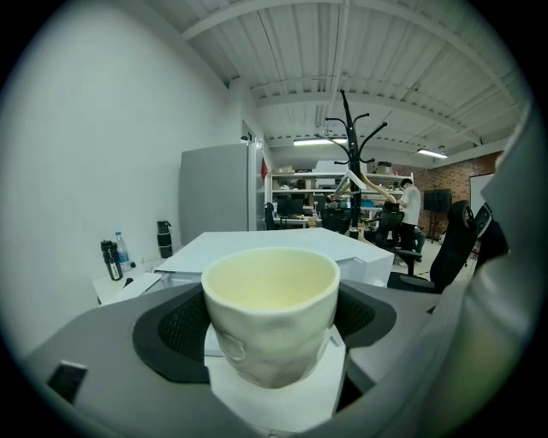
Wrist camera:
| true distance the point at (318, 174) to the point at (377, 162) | 1.83m |
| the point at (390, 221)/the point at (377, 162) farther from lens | the point at (377, 162) |
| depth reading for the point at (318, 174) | 3.16m |
